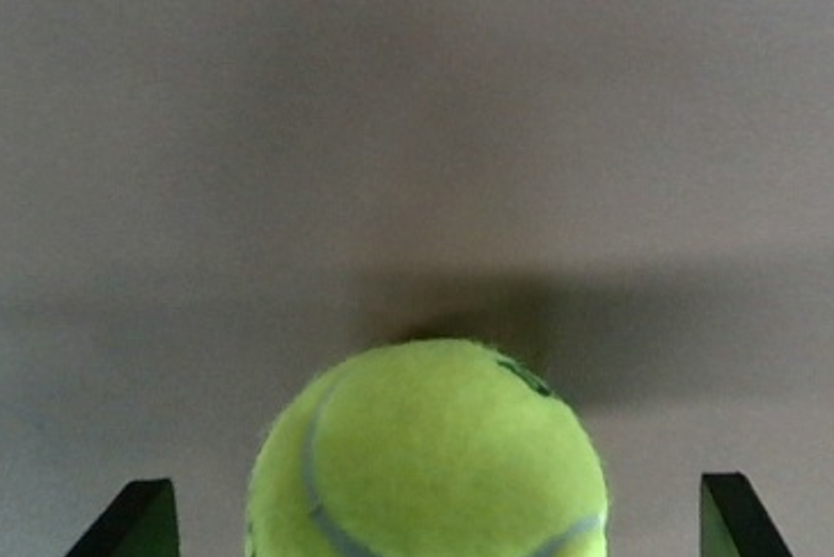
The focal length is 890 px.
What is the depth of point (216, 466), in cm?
20.3
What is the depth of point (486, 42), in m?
0.16
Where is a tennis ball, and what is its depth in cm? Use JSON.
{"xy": [429, 498], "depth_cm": 14.4}
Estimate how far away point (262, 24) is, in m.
0.16
